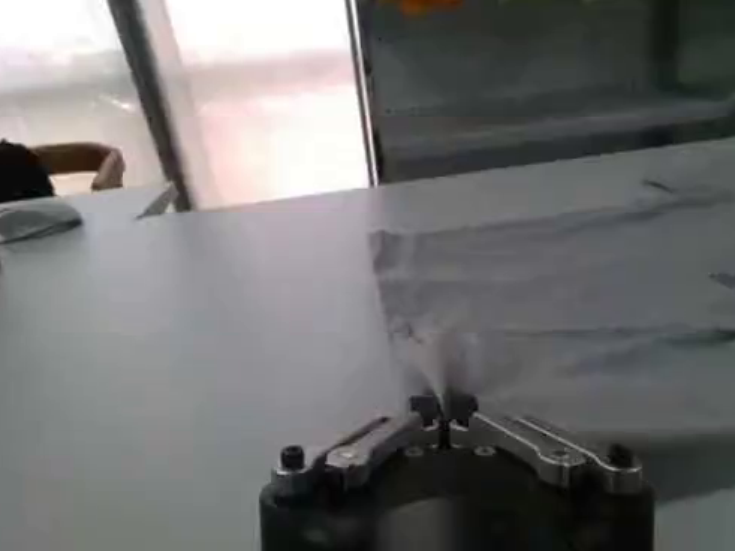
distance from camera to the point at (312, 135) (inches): 68.3
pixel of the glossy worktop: (154, 343)
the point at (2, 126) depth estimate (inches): 69.8
